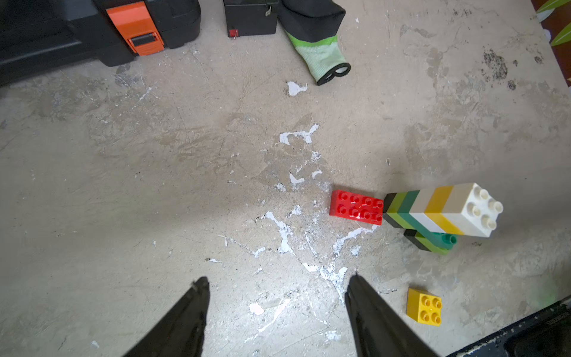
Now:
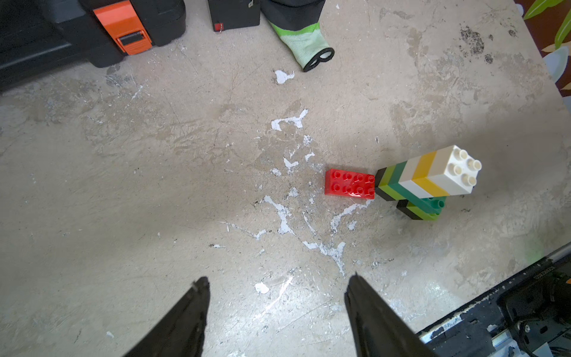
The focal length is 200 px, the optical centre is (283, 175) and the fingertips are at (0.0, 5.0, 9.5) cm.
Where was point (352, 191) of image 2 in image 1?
[358, 215]
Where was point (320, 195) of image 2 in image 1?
[324, 216]
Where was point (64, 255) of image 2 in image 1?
[56, 257]
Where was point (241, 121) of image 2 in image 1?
[248, 132]
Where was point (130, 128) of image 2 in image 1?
[134, 130]
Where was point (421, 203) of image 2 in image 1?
[432, 236]
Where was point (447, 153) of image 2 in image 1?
[465, 191]
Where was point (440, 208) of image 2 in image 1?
[452, 244]
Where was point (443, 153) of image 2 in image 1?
[461, 189]
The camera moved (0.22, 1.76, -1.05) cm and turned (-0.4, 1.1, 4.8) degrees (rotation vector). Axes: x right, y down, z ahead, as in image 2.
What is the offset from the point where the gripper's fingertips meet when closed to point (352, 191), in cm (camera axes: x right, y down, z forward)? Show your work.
Match in image 1: (358, 215)
Lens distortion: small, but non-square pixels can throw off triangulation
Estimated depth ≈ 26.6 cm
Right of the camera = (x − centre x) × depth / focal length = (352 − 283) × 26.6 / 200 = 9.2 cm
Down from the camera = (y − centre y) × depth / focal length = (191 − 175) × 26.6 / 200 = 2.1 cm
From the fingertips = (right, down, depth) − fingertips = (9.2, 2.1, 26.6) − (0.0, 5.0, 9.5) = (9.2, -2.9, 17.1) cm
Would closing now pinch that exact spot? no
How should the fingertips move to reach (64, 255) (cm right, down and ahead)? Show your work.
Match in image 1: (56, 257)
Lens distortion: small
With the camera's turn undone = (56, 257) rotated by (0.4, -1.1, -4.8) degrees = (56, 276)
Parallax in y = 276 − 255 = 21 px
Pixels from centre = 276 − 175 = 101 px
Depth = (focal length × move down − pixels from centre × move ahead) / parallax = (200 × 1.76 − 101 × (-1.05)) / 21 = (352 − (-106.05)) / 21 = 458.05 / 21 = 21.8 cm
Right of the camera ≈ -23.9 cm
Down from the camera ≈ 8.3 cm
From the fingertips = (right, down, depth) − fingertips = (-23.9, 8.3, 21.8) − (0.0, 5.0, 9.5) = (-23.9, 3.3, 12.3) cm
Would closing now pinch that exact spot? no
